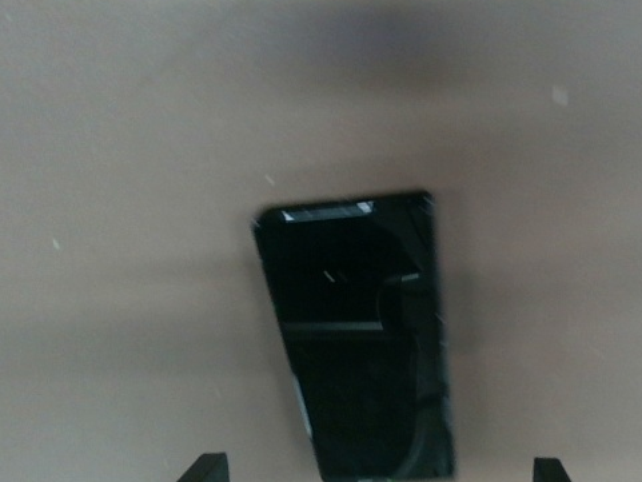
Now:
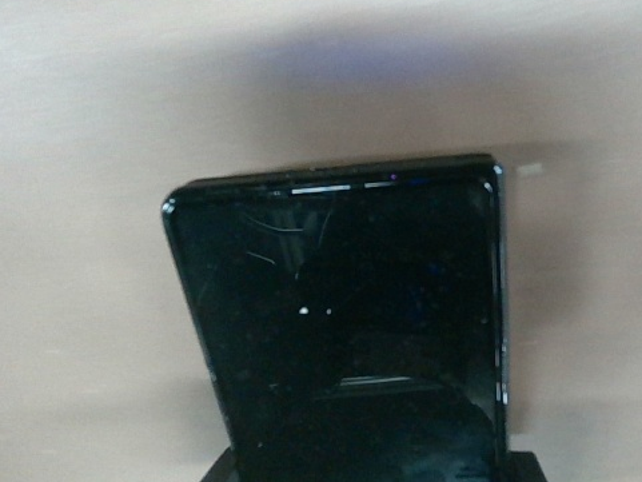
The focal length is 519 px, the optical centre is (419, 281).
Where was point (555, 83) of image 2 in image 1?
[56, 207]
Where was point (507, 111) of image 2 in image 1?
[34, 219]
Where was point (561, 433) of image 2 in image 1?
[138, 394]
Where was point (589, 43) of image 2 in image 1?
[67, 188]
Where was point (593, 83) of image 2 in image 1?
[77, 207]
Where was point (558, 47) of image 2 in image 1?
[50, 189]
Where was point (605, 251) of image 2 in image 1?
[120, 293]
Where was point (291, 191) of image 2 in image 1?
moved
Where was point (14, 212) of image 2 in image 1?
out of view
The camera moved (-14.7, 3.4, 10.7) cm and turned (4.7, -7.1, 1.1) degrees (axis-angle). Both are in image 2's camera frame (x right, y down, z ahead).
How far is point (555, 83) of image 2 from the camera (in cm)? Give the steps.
Match in image 1: (56, 207)
Lens distortion: small
Corrected for the turn = (56, 207) rotated by (-4.7, 7.1, -1.1) degrees = (146, 260)
Shift in x = 146 - 555 = -409 px
Pixels from centre = 146 - 419 = -273 px
Depth = (focal length * move right - pixels from centre * move ahead) / shift = (519 * (-14.7) - (-273) * 10.7) / (-409) = (-7629.3 - (-2921.1)) / (-409) = -4708.2 / (-409) = 11.5 cm
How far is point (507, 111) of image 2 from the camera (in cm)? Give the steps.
Match in image 1: (34, 219)
Lens distortion: small
Corrected for the turn = (34, 219) rotated by (-4.7, 7.1, -1.1) degrees = (127, 271)
Shift in x = 127 - 507 = -380 px
Pixels from centre = 127 - 419 = -292 px
Depth = (focal length * move right - pixels from centre * move ahead) / shift = (519 * (-14.7) - (-292) * 10.7) / (-380) = (-7629.3 - (-3124.4)) / (-380) = -4504.9 / (-380) = 11.9 cm
